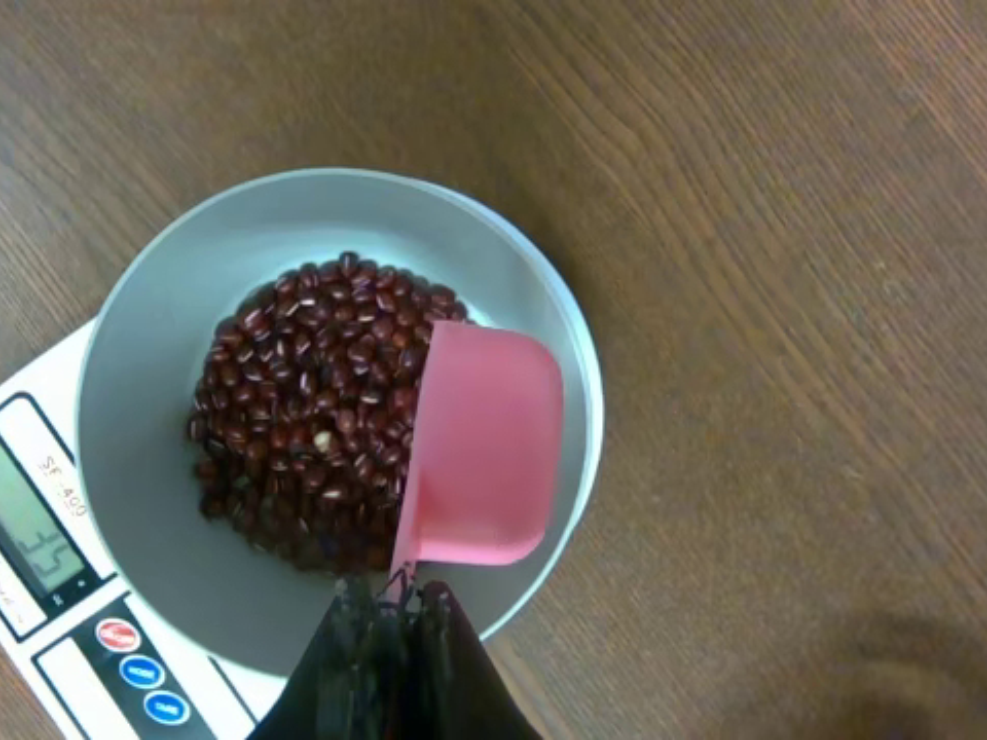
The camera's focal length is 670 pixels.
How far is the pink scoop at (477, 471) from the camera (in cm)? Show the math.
Actual size ≈ 2.5 cm
Opposite edges: (409, 460), (553, 485)
Size in the image = √((553 − 409)² + (485 − 460)²) = 146 px
Distance from the camera = focal length × actual size ÷ size in the image = 670 × 2.5 ÷ 146 = 11.5 cm
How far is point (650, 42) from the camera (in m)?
0.242
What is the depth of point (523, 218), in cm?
24.1
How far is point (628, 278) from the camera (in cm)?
24.0
